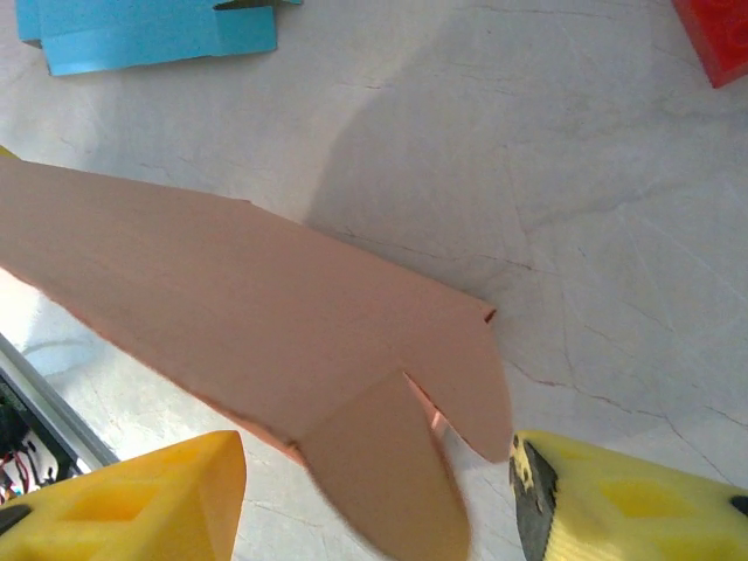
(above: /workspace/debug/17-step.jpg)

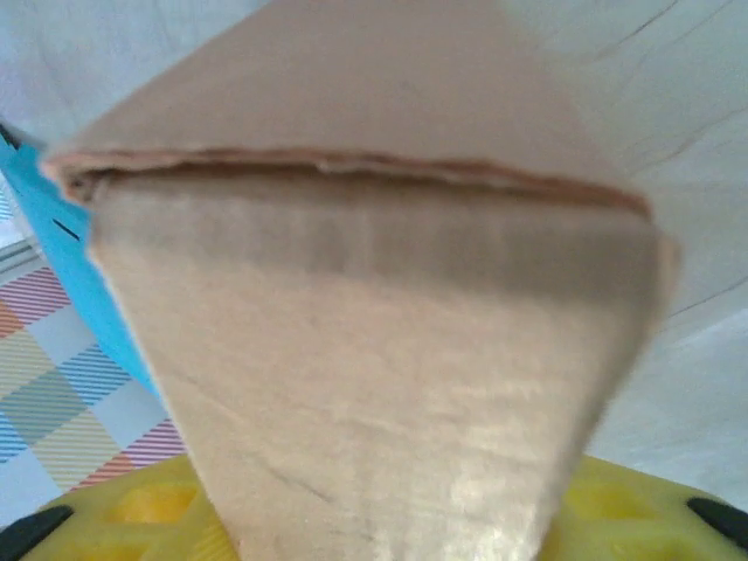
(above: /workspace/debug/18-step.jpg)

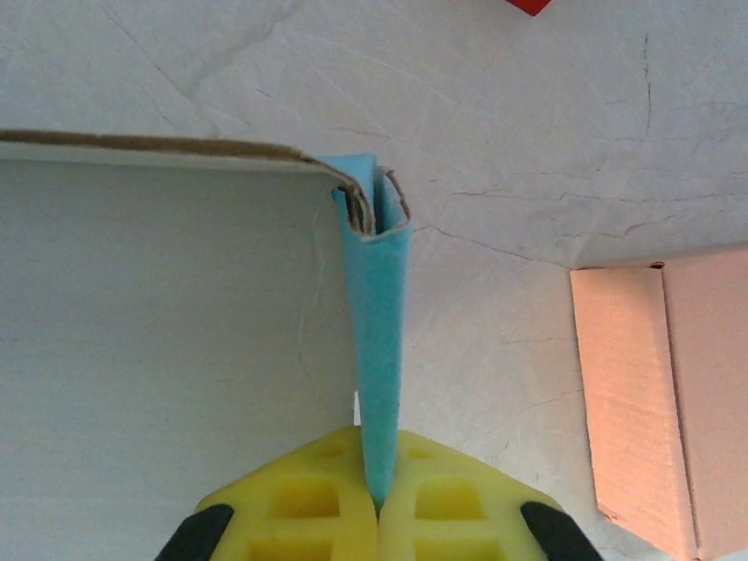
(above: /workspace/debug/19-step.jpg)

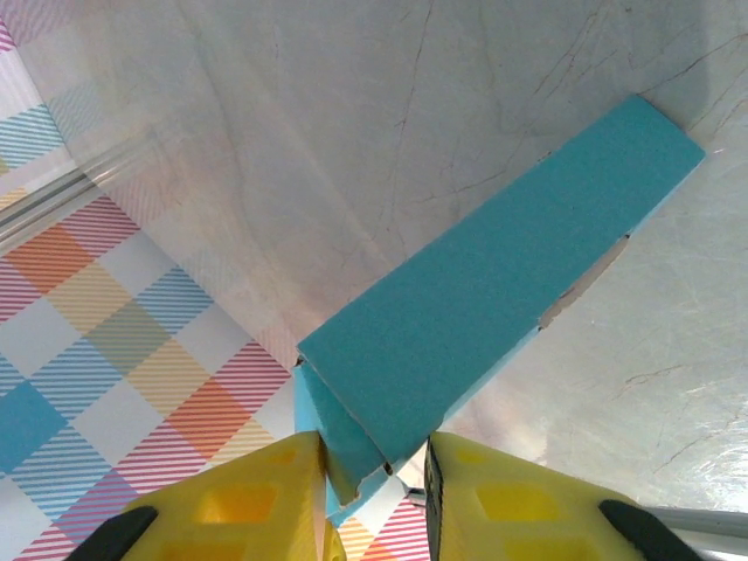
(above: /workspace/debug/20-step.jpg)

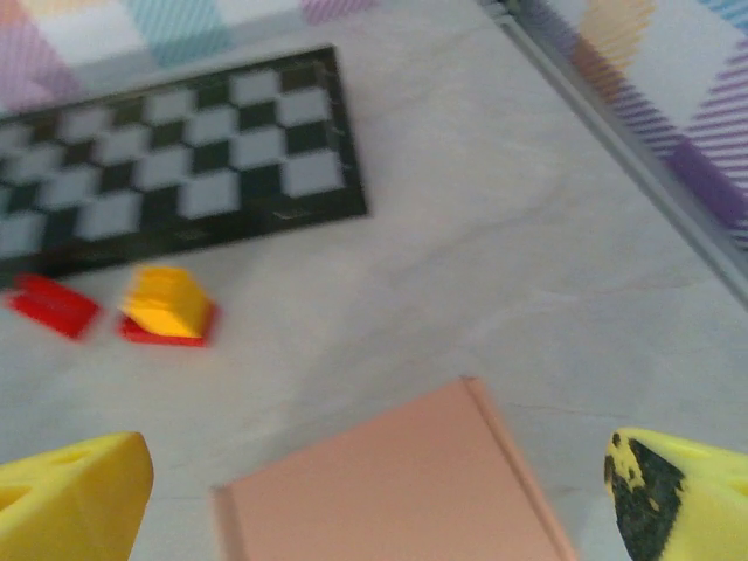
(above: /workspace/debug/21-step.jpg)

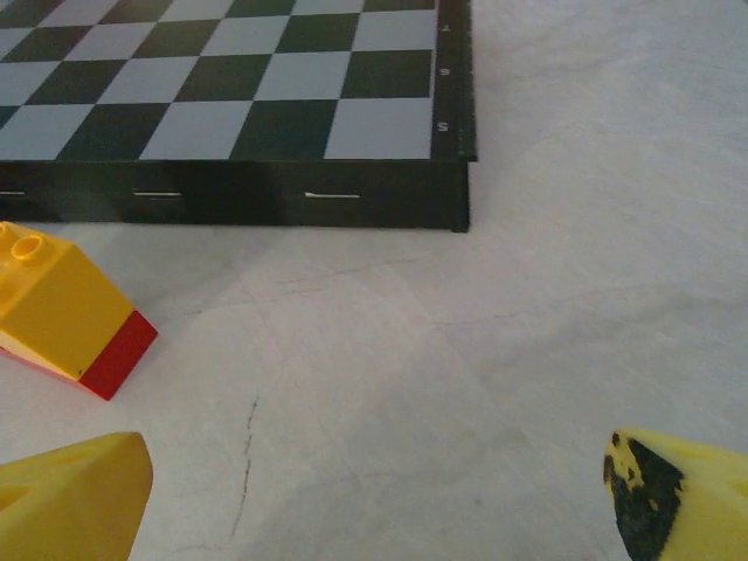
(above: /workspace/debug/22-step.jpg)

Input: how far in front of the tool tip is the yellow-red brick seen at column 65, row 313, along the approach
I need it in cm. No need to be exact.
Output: 6
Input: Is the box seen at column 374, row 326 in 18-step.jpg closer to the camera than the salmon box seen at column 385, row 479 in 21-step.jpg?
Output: Yes
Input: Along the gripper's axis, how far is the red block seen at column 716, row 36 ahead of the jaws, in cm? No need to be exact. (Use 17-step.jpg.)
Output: 12
